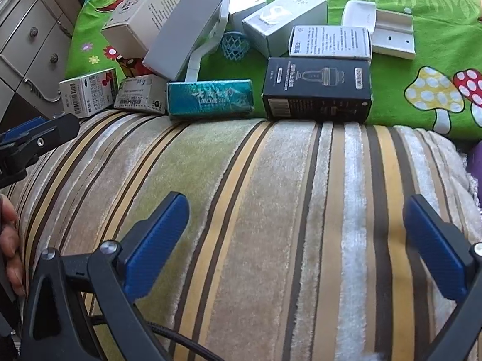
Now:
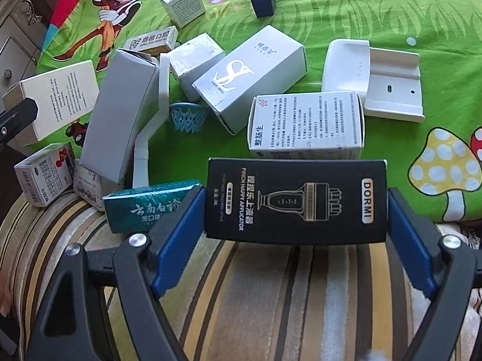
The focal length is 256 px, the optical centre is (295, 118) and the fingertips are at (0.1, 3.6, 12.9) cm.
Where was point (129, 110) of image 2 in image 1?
[197, 24]
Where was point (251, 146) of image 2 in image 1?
[292, 53]
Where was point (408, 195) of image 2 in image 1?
[404, 109]
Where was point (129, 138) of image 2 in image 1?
[193, 45]
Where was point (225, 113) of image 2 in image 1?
[270, 37]
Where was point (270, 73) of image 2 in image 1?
[303, 15]
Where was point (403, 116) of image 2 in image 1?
[400, 53]
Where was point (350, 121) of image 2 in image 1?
[362, 43]
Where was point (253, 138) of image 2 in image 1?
[293, 49]
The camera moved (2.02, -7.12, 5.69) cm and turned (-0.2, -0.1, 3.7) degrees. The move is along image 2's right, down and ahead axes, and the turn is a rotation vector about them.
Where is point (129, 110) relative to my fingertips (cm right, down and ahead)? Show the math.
In image 1: (197, 24)
Lens distortion: too large to triangulate
Depth by eye ≈ 14.4 cm
Right of the camera ≈ -11.0 cm
Down from the camera ≈ -0.6 cm
From the fingertips = (right, down, depth) − fingertips = (-11.0, -0.6, 14.4) − (0.1, 3.6, 12.9) = (-11.1, -4.2, 1.5) cm
Would closing now pinch that exact spot? no
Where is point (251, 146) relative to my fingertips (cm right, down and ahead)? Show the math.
In image 1: (292, 53)
Lens distortion: small
Corrected for the turn = (292, 53) rotated by (0.2, 0.1, -3.7) degrees = (288, 52)
Parallax in y = 52 − 146 = -94 px
Pixels from centre = 52 − 118 = -66 px
Depth = (focal length × move down − pixels from centre × move ahead) / parallax = (256 × (-7.12) − (-66) × 5.69) / (-94) = (-1822.72 − (-375.54)) / (-94) = -1447.18 / (-94) = 15.4 cm
Right of the camera = (x − centre x) × depth / focal length = (251 − 295) × 15.4 / 256 = -2.6 cm
Down from the camera = (y − centre y) × depth / focal length = (146 − 118) × 15.4 / 256 = 1.7 cm
From the fingertips = (right, down, depth) − fingertips = (-2.6, 1.7, 15.4) − (0.1, 3.6, 12.9) = (-2.7, -1.9, 2.5) cm
Would closing now pinch that exact spot? no
